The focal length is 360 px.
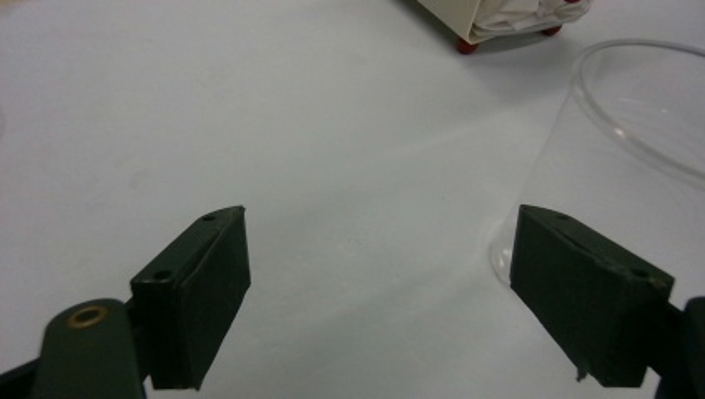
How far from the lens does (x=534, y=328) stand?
156 mm

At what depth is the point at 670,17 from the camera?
35.9 centimetres

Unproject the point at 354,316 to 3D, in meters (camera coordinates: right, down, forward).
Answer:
(0.001, 0.050, 0.154)

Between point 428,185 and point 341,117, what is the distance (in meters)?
0.07

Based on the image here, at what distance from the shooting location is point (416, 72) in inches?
10.68

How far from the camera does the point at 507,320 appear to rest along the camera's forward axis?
158 mm

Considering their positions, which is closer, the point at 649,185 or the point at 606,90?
the point at 649,185

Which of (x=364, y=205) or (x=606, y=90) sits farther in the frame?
(x=364, y=205)

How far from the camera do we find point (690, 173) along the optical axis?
80 mm

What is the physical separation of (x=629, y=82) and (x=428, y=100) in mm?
136

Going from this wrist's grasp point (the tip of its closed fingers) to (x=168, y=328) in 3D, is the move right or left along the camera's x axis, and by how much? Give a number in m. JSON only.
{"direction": "left", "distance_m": 0.042}

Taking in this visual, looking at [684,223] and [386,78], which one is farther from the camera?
[386,78]

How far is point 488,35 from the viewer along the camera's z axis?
0.27m

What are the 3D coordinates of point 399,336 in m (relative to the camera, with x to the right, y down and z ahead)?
(0.020, 0.057, 0.150)

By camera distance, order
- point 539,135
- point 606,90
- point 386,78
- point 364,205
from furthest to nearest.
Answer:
point 386,78 > point 539,135 > point 364,205 > point 606,90

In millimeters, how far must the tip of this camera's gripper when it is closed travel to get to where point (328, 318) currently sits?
62

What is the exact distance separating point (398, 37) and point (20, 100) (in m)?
0.27

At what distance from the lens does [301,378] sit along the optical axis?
138mm

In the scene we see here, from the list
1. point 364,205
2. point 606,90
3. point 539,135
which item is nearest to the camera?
point 606,90

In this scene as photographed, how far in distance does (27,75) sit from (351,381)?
11.02 inches

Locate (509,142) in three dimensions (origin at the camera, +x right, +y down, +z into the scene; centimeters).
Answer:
(10.0, -3.7, 23.0)

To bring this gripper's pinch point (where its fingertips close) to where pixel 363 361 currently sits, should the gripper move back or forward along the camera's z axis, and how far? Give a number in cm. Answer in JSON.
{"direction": "forward", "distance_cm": 3.0}

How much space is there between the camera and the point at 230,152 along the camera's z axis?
0.681ft

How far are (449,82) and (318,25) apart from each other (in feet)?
0.41

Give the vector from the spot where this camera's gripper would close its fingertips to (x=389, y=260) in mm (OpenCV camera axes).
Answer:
(8, 21, 59)

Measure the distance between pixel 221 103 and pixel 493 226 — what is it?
0.595 feet

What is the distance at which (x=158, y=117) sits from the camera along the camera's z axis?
0.726 ft
